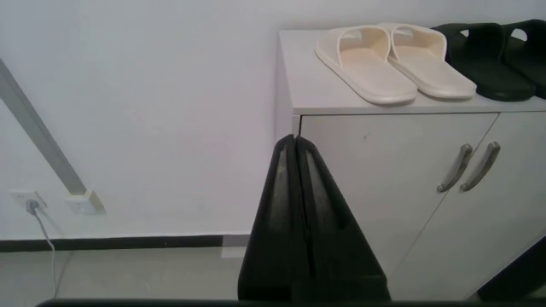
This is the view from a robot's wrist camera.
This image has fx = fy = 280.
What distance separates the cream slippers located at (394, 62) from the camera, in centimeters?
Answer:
roughly 32.2 centimeters
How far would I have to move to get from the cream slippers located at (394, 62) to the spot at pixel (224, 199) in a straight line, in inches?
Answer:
roughly 20.2 inches
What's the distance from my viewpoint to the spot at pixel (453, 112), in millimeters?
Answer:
roughly 282 millimeters
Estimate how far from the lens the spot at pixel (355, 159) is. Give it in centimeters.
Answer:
roughly 31.3 centimeters
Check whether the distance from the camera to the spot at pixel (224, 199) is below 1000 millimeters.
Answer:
yes
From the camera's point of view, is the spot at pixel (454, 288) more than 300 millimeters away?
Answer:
yes
